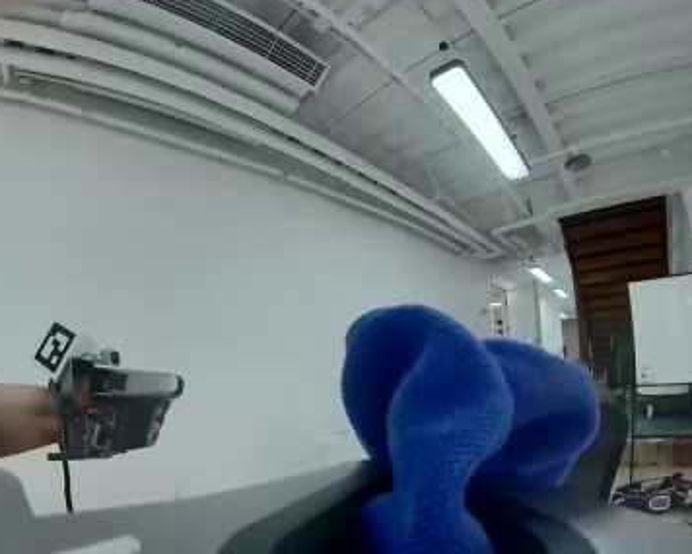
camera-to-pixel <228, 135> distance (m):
2.05
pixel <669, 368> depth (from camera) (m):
1.34
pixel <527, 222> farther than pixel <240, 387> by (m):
1.04
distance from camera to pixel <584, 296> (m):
3.42
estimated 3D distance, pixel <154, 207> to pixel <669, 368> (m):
3.76
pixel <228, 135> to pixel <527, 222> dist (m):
2.91
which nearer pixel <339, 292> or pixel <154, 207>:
pixel <154, 207>
